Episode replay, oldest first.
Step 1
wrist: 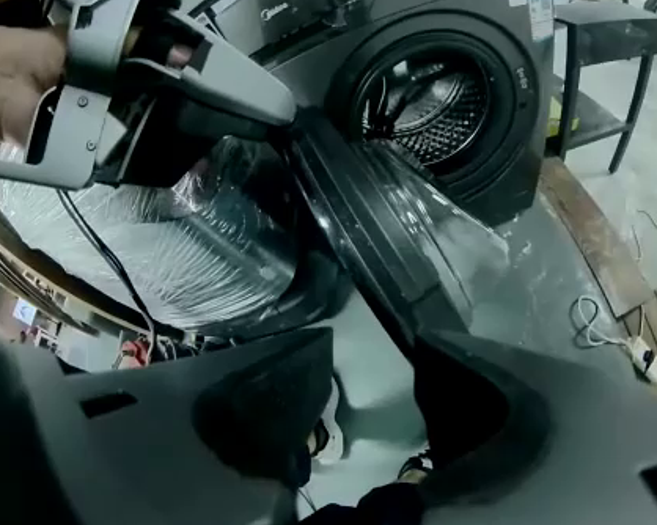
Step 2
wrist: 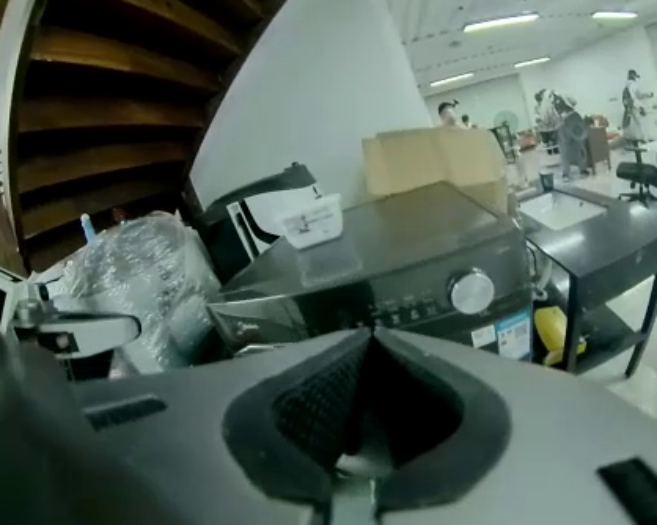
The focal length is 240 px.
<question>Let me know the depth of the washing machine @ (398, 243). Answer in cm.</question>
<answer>39.0</answer>
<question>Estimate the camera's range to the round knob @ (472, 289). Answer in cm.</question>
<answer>29.0</answer>
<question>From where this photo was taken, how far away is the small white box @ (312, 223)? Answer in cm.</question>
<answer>55.3</answer>
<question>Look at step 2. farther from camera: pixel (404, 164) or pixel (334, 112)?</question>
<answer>pixel (334, 112)</answer>
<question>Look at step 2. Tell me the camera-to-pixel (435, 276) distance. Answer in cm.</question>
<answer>31.0</answer>
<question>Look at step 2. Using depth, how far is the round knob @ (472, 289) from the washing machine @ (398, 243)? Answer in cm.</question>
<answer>14.5</answer>
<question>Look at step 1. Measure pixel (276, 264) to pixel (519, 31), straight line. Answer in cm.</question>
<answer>79.7</answer>
